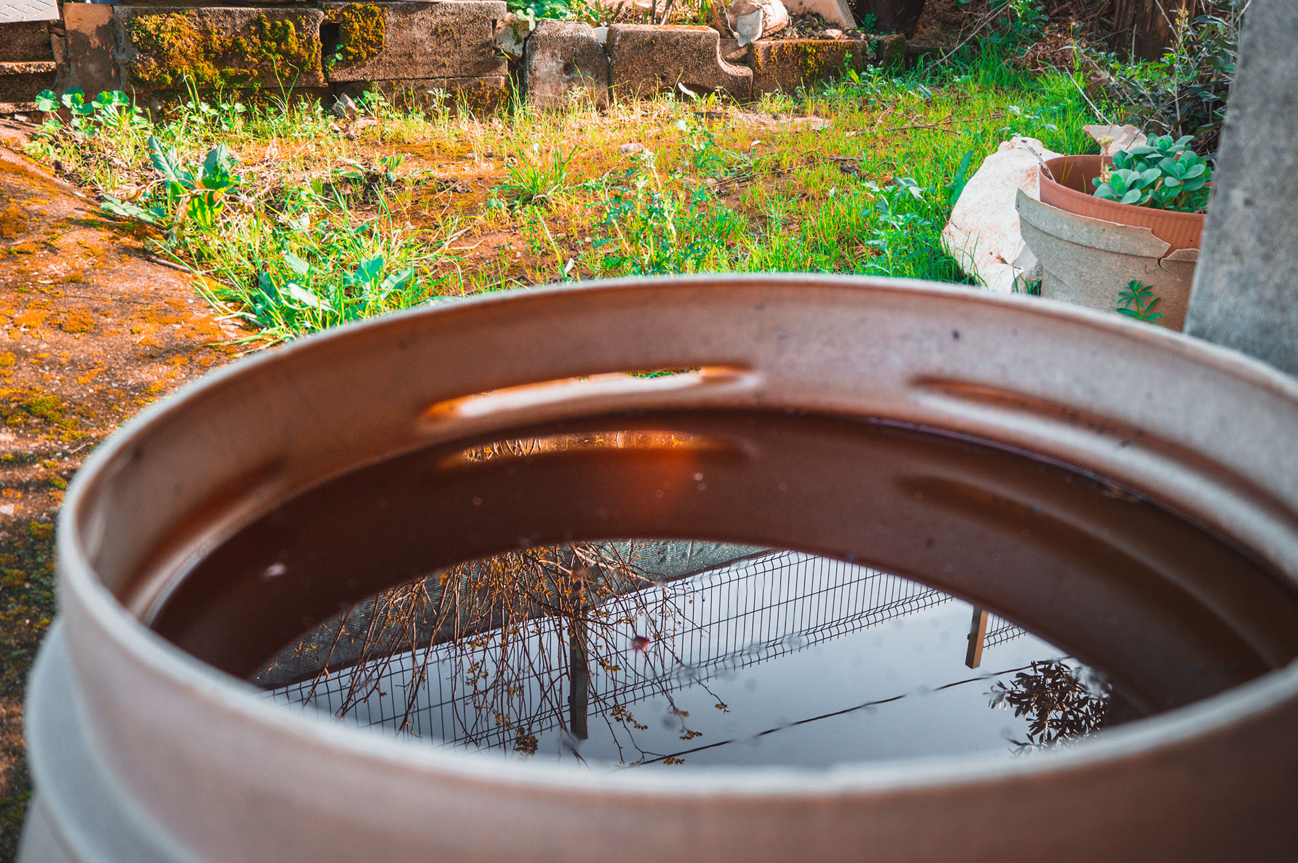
larger camera distance the terracotta flower pot at 1110,210 or the point at 573,529 = The terracotta flower pot at 1110,210
distance the terracotta flower pot at 1110,210 to the point at 447,704 = 4.0 ft
closer one (the point at 447,704, the point at 748,381) = The point at 447,704
the point at 608,724 distance from lens = 3.6 ft
Euclidean distance the point at 748,381 to the point at 573,529 = 0.8 ft
